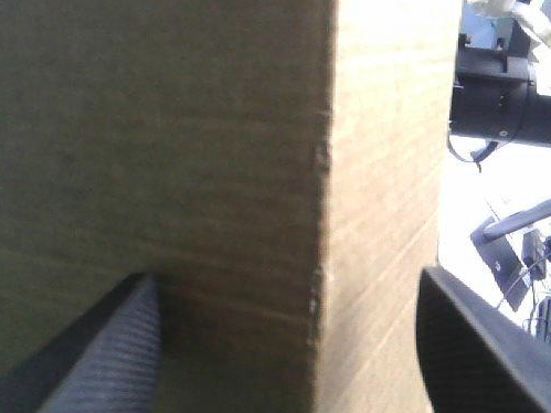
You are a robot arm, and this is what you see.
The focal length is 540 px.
> Give me the depth of pixel x=335, y=230.
0.11 metres
> distance camera pixel x=108, y=87
0.11 metres
> What distance separates pixel x=21, y=53 from the camera?
0.12 metres
> Need the closer of pixel x=548, y=364 and pixel x=56, y=31 to the camera.
Pixel x=548, y=364
> I'd like the distance from the camera to pixel x=213, y=168.
0.11 metres
> Estimate the true distance between pixel x=548, y=364 and pixel x=335, y=230.
0.04 metres
